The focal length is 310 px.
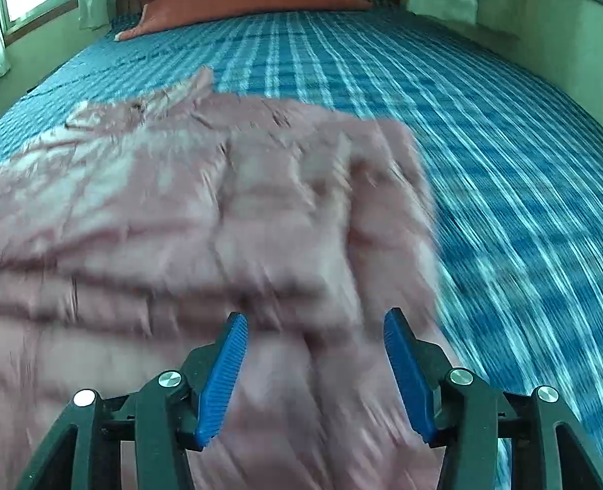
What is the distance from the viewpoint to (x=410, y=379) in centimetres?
8.0

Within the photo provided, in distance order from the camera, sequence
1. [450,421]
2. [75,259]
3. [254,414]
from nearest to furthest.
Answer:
[450,421], [254,414], [75,259]

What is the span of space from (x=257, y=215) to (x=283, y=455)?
5.33 inches

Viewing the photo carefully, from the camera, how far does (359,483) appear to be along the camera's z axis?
4.05 inches

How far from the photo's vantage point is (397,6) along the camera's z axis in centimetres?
116.5

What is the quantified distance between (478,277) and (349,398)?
11.2 cm

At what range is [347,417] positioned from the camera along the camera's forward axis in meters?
0.122

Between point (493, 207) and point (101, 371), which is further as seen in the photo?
point (493, 207)

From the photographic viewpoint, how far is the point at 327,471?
0.106m

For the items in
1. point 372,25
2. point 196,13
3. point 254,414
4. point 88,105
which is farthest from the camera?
point 196,13

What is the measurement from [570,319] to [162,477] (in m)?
0.231

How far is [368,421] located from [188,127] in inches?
11.03

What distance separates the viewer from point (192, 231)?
0.186 m

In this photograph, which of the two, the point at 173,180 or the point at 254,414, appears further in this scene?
the point at 173,180

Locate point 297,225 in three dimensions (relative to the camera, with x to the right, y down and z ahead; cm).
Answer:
(-0.3, -1.2, 18.5)

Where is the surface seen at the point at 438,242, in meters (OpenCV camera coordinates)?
(0.090, -0.001, 0.193)

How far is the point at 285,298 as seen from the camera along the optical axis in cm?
15.6

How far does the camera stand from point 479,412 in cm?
5.8

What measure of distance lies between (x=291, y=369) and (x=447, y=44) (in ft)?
2.783

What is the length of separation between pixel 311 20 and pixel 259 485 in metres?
1.001

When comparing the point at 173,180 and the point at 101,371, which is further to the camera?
the point at 173,180

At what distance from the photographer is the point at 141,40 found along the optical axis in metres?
0.817

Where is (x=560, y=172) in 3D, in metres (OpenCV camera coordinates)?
(0.286, -0.081, 0.253)
